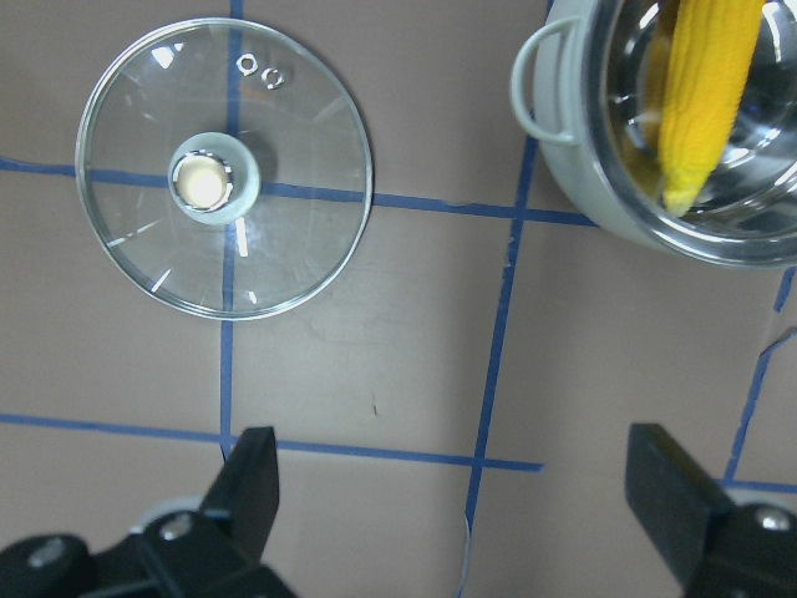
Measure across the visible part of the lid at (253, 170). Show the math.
Real size ≈ 24.1 cm
Edges: (74, 160), (372, 177)
Apparent size = √((372 − 74)² + (177 − 160)²) = 298 px
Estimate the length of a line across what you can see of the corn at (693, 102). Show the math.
Real size ≈ 4.5 cm
Edges: (664, 96), (736, 111)
Apparent size = √((736 − 664)² + (111 − 96)²) = 74 px
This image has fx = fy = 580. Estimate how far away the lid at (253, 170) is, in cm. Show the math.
Distance from the camera = focal length × real size / apparent size = 580 × 24.1 / 298 = 46.9 cm
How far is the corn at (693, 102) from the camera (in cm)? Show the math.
Distance from the camera = focal length × real size / apparent size = 580 × 4.5 / 74 = 35.3 cm
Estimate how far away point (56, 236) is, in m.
0.494
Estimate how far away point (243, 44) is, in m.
0.453
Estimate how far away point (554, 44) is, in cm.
36.0
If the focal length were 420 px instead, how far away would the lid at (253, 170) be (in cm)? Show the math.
Distance from the camera = focal length × real size / apparent size = 420 × 24.1 / 298 = 34.0 cm
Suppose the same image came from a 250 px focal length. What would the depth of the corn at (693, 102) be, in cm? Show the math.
Distance from the camera = focal length × real size / apparent size = 250 × 4.5 / 74 = 15.2 cm
